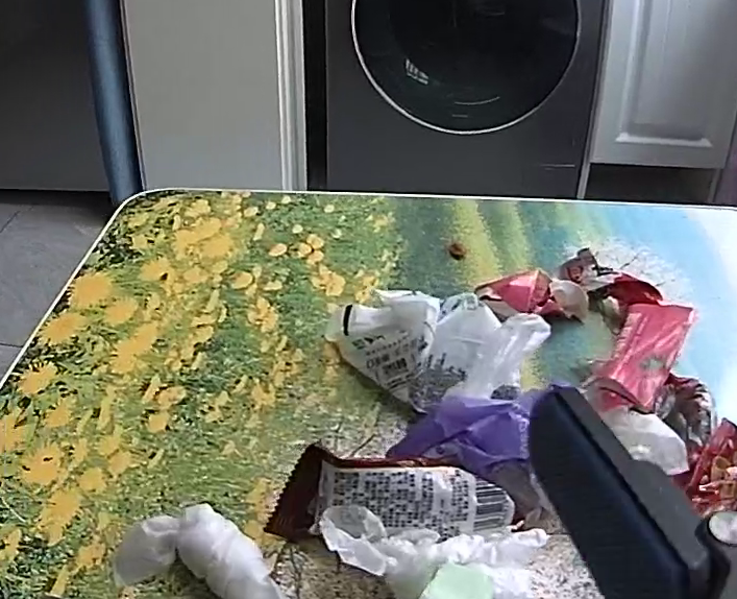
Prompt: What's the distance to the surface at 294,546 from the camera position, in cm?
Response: Approximately 27.3 centimeters.

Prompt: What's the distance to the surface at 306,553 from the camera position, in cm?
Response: Depth: 27.1 centimeters.

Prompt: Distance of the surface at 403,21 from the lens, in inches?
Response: 46.8 inches.

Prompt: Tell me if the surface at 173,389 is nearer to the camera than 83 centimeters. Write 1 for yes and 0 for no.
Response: 1

